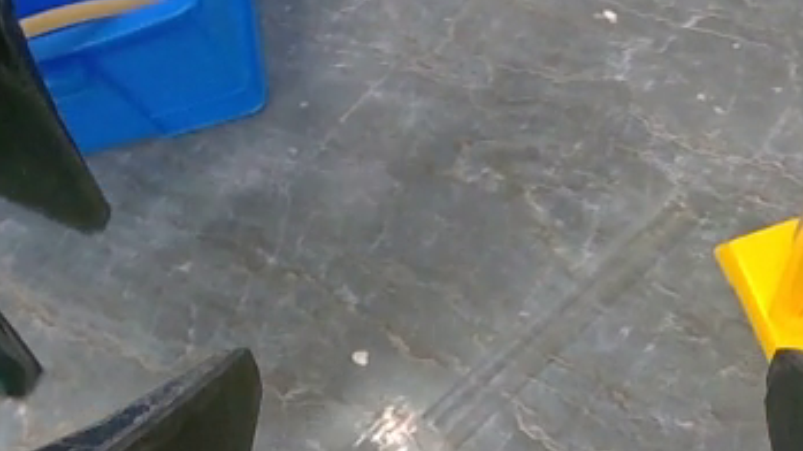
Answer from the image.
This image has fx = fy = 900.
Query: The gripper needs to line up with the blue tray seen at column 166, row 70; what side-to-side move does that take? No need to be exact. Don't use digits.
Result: Sixteen centimetres to the left
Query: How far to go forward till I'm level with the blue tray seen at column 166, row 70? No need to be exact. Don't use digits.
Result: Twenty-four centimetres
